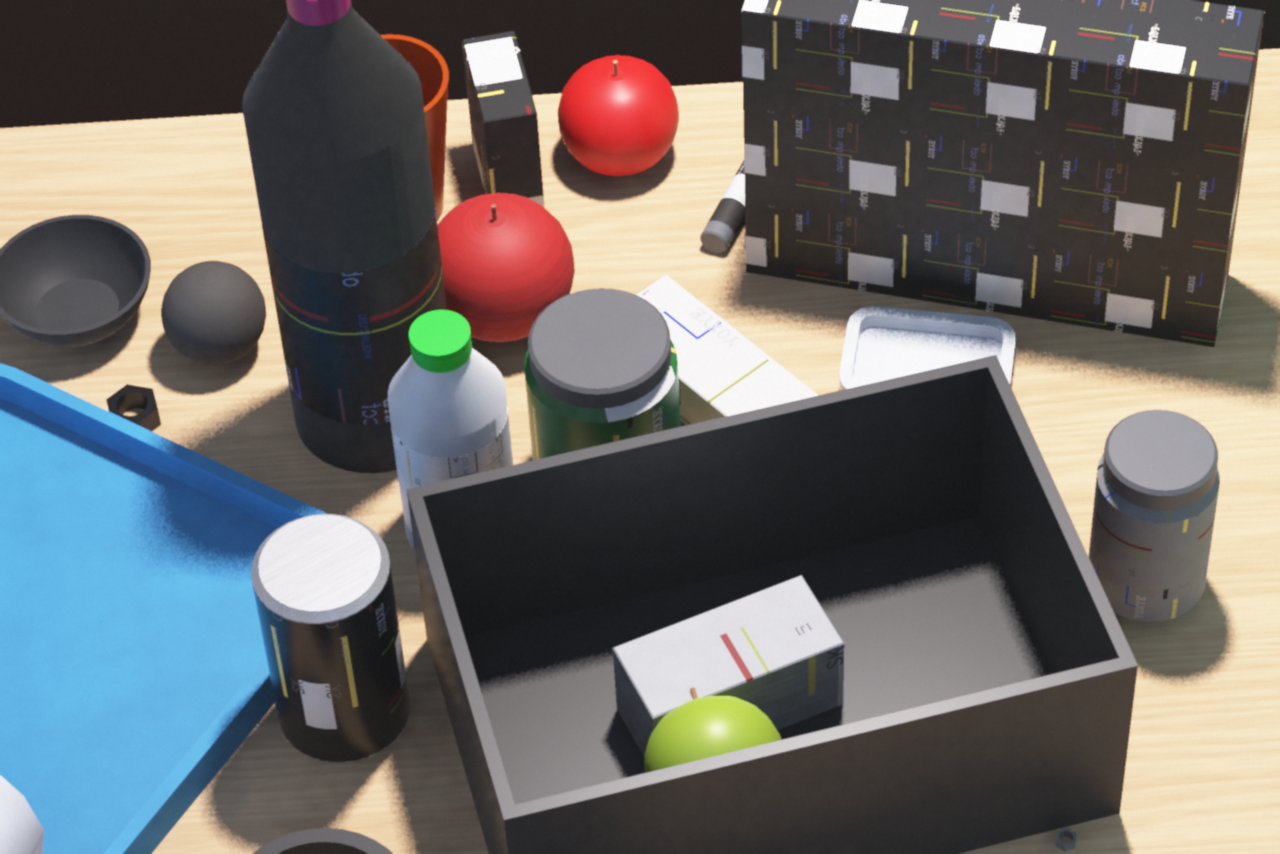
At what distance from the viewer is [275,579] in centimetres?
165.4

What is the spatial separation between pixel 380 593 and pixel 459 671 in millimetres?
61

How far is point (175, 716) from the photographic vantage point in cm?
175.1

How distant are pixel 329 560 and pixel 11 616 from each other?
224 mm

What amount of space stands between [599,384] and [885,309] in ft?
0.713

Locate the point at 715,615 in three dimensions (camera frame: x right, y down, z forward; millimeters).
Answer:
(37, 92, 1716)

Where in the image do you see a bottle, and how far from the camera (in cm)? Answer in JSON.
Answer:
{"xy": [446, 408], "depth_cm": 172.6}

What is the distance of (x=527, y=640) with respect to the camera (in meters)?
1.775

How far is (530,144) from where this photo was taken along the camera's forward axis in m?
1.928

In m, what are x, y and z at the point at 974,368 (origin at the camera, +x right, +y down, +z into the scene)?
(0.165, -0.029, 1.728)

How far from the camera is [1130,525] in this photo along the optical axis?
1.713 m

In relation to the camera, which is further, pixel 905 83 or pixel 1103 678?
pixel 905 83

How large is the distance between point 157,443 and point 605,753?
30.4cm

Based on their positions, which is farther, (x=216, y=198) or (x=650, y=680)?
(x=216, y=198)

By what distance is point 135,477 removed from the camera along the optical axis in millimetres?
1854

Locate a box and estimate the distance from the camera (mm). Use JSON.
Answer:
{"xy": [737, 659], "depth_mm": 1698}

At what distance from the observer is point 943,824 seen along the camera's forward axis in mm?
1662

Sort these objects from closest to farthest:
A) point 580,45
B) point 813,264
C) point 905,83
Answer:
point 905,83 < point 813,264 < point 580,45

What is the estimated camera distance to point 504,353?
6.255 ft
